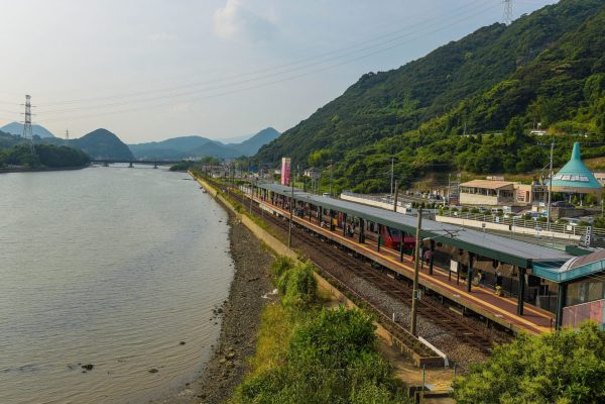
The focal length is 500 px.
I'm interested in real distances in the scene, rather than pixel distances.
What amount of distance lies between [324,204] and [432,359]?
2932 centimetres

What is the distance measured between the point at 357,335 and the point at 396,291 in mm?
10689

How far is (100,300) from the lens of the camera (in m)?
31.5

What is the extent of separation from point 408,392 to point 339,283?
14231 millimetres

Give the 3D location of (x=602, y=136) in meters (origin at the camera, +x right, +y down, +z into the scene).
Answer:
(46.06, -9.99, 76.50)

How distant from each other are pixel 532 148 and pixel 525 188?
818 inches

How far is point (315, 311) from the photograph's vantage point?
76.6 feet

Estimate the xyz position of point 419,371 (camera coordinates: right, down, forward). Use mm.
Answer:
(3920, 5636, 16625)

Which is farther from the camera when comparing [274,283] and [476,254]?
[274,283]

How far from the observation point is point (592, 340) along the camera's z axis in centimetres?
1016

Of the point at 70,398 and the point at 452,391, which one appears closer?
the point at 452,391

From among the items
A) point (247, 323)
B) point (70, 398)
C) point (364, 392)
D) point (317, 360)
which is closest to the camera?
point (364, 392)

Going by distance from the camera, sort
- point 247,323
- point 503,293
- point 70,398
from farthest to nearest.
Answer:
point 247,323, point 503,293, point 70,398

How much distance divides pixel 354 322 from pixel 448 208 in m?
40.7

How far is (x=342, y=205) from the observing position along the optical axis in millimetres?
44625

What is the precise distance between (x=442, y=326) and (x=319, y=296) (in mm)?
8079

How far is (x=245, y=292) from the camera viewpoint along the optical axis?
34.2 meters

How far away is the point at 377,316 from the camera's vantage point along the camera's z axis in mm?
21906

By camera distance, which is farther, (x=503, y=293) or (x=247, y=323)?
(x=247, y=323)

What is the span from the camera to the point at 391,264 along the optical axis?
30.7 metres

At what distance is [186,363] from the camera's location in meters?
22.8

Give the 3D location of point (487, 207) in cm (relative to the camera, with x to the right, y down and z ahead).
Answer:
(2225, 67, 5991)

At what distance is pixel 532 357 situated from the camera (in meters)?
10.3
